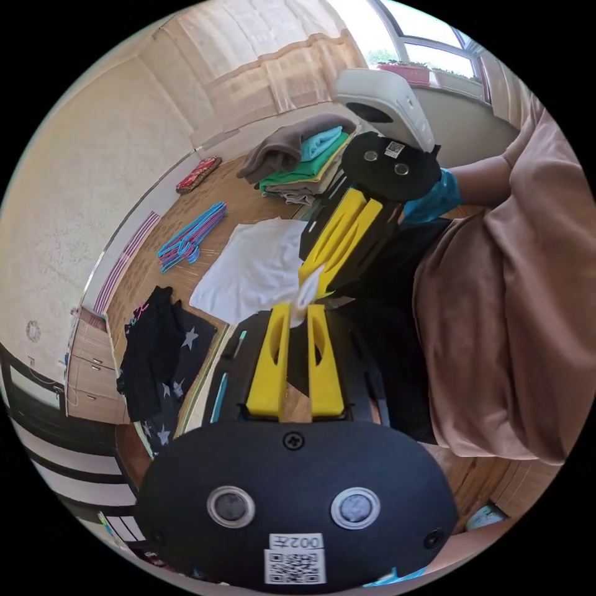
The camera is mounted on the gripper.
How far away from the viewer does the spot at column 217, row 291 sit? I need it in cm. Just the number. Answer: 53.8
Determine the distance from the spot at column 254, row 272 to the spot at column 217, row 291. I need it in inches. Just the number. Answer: 5.8
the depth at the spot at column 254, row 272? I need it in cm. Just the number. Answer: 50.4
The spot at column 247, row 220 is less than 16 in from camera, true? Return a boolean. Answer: false
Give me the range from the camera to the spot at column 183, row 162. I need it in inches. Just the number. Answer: 62.1
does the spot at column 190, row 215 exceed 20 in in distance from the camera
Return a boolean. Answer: true
